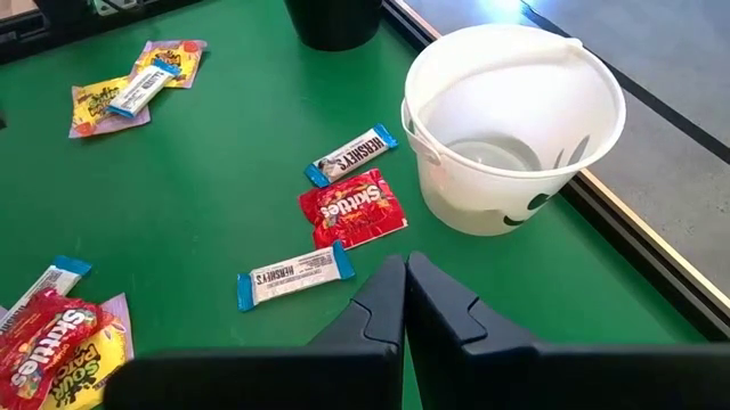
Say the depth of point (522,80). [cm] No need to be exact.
32 centimeters
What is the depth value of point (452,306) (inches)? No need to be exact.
3 inches
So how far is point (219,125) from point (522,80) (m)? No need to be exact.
0.31 meters
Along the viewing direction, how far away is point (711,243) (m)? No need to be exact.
1.23 meters
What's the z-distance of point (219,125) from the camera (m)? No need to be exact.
0.40 meters
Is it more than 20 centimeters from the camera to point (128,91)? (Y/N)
Y
